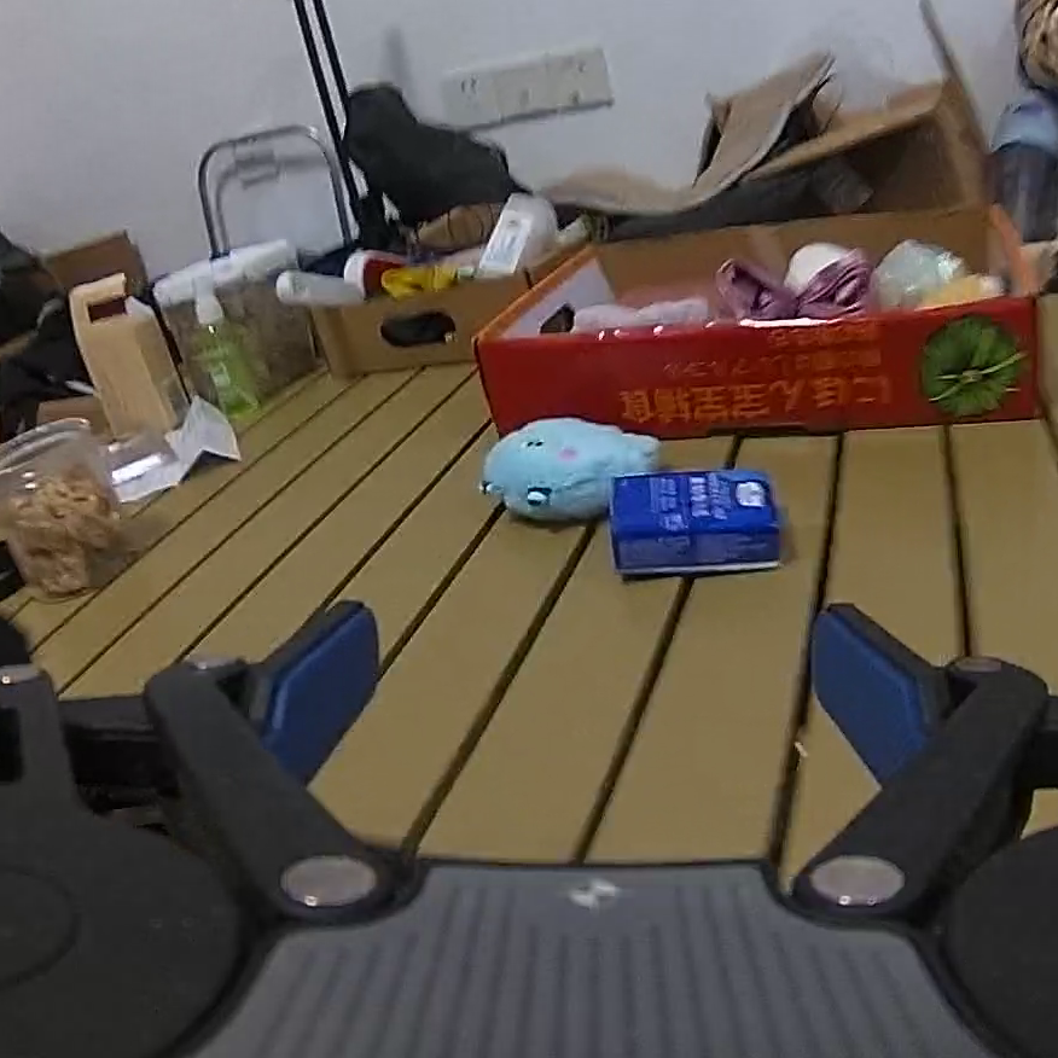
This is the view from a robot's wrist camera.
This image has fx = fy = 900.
What's the physical length of the purple tissue pack (millimetres)? Roughly is fine.
73 mm

Which is closer to where the photo was taken from, the red box or the purple tissue pack?
The purple tissue pack

The blue toy is how far from the camera (millimetres)? Roughly is fine.
444 mm

